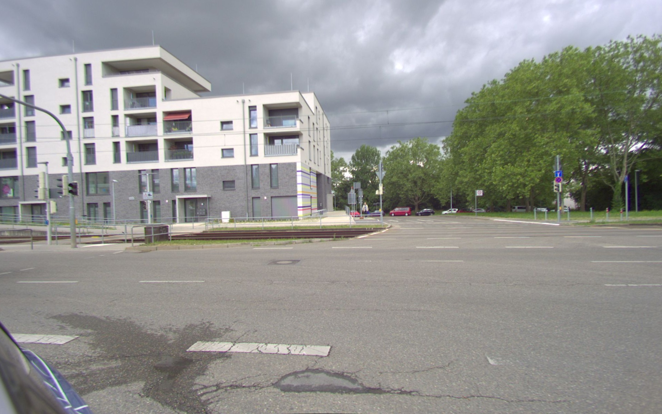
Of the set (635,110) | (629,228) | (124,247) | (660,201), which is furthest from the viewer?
(660,201)

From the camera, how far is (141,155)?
37.8 metres

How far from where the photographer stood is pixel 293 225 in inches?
1107

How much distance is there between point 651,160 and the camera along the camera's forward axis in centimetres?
4151

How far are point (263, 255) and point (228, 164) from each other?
27.6 m

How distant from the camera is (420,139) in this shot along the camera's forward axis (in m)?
77.3

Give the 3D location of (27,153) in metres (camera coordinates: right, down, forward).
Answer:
(-34.36, -5.82, 39.57)

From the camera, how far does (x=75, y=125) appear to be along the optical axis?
1519 inches

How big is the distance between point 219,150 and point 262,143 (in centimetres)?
481

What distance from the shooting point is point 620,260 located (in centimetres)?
819

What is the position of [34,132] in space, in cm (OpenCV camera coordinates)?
(-3327, -816, 3924)

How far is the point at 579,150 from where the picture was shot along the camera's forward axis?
38.6 m

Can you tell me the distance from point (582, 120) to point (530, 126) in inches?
324

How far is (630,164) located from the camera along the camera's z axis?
39053 millimetres

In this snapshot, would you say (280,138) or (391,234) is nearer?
(391,234)

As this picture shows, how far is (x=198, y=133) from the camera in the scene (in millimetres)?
36883

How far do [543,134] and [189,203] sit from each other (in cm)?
3823

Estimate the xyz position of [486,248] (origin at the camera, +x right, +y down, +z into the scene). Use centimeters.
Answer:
(519, 135, 1110)

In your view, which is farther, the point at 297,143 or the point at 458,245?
the point at 297,143

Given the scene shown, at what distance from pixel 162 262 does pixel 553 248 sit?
1178 cm

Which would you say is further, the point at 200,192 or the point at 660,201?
the point at 660,201

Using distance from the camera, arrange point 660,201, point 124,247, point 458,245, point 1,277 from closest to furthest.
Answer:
point 1,277 < point 458,245 < point 124,247 < point 660,201

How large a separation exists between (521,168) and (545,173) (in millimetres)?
2935
